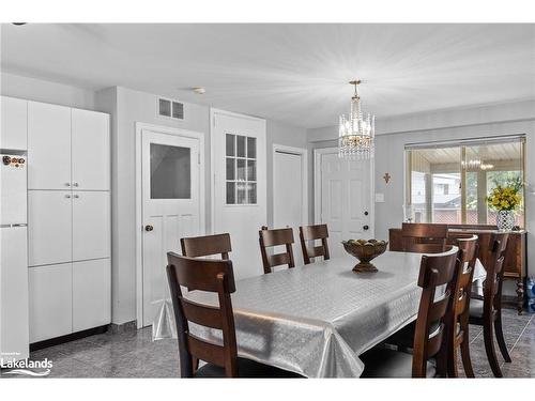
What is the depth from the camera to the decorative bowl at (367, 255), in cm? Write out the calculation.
Edge pixels: (341, 243), (388, 243)
Physical span across the line of sight ~ 30.5 cm
Span in the image = 388 - 341 = 47 px
Focal length ~ 430 px
Distance from the camera = focal length * physical span / span in the image = 430 * 30.5 / 47 = 279.0 cm
